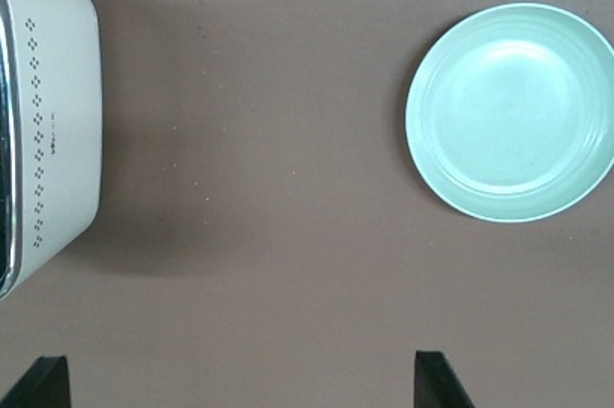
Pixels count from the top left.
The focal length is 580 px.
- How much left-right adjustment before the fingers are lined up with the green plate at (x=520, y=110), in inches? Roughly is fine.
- 9 in right
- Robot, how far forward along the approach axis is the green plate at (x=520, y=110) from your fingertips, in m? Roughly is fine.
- 0.38 m
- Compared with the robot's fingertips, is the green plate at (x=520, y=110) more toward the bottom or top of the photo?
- top
